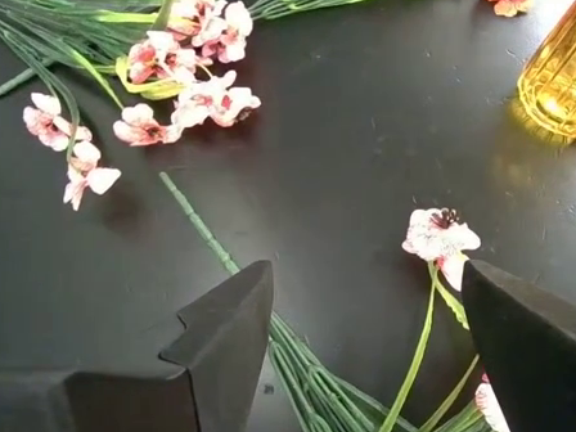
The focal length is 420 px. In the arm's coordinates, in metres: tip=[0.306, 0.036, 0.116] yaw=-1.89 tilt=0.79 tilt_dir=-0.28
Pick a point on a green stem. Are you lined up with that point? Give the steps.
Green stem: pixel (387, 424)
Spot straight below the gripper: (367, 342)
Offset right in the picture: about 0.007 m
Offset up in the picture: about -0.039 m
Picture right, in the arm's axes = (cos(yaw), sin(yaw)) = (cos(-1.89), sin(-1.89)) = (-0.314, -0.949)
Picture up, in the arm's axes = (-sin(yaw), cos(yaw)) = (0.949, -0.314)
Move = offset right * picture right + offset up * picture up = 0.007 * (-0.314, -0.949) + (-0.039) * (0.949, -0.314) = (-0.039, 0.006) m
Goal = tip + move = (0.306, 0.036) + (-0.039, 0.006) = (0.267, 0.042) m
Distance to move = sqrt((-0.039)^2 + 0.006^2) = 0.039 m
Lined up (within 0.02 m)? 0.039 >= 0.02, so no
